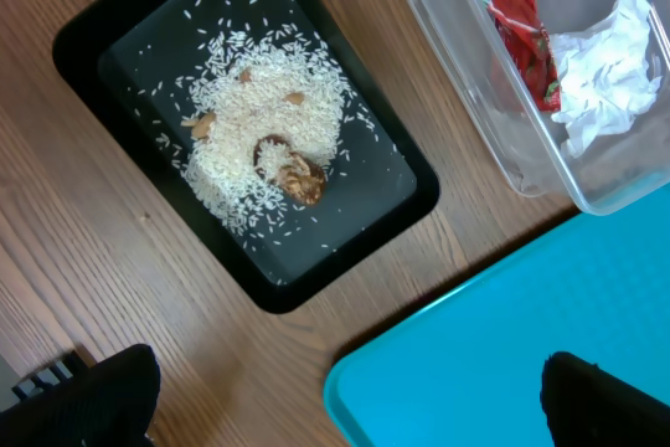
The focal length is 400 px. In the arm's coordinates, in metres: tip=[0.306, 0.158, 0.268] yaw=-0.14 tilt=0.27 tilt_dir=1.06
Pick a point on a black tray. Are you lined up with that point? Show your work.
Black tray: pixel (125, 47)
Where the gripper would land: (322, 200)
Gap right in the image ≈ -0.157 m
Gap up in the image ≈ 0.124 m
Image right, in the arm's axes = (cos(yaw), sin(yaw)) = (cos(-0.14), sin(-0.14)) = (0.990, -0.140)
Image up, in the arm's axes = (-sin(yaw), cos(yaw)) = (0.140, 0.990)
Move = gap right · image right + gap up · image up = -0.157 · (0.990, -0.140) + 0.124 · (0.140, 0.990) = (-0.138, 0.145) m
Target = tip + move = (0.306, 0.158) + (-0.138, 0.145) = (0.168, 0.303) m
Distance to move = √((-0.138)² + 0.145²) = 0.200 m
Lined up (within 0.02 m)? 0.200 ≥ 0.02, so no
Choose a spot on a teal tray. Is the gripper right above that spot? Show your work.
Teal tray: pixel (617, 292)
Where the gripper would land: (322, 200)
Gap right in the image ≈ 0.298 m
Gap up in the image ≈ -0.092 m
Image right, in the arm's axes = (cos(yaw), sin(yaw)) = (cos(-0.14), sin(-0.14)) = (0.990, -0.140)
Image up, in the arm's axes = (-sin(yaw), cos(yaw)) = (0.140, 0.990)
Move = gap right · image right + gap up · image up = 0.298 · (0.990, -0.140) + (-0.092) · (0.140, 0.990) = (0.282, -0.133) m
Target = tip + move = (0.306, 0.158) + (0.282, -0.133) = (0.588, 0.025) m
Distance to move = √(0.282² + (-0.133)²) = 0.312 m
Lined up (within 0.02 m)? 0.312 ≥ 0.02, so no
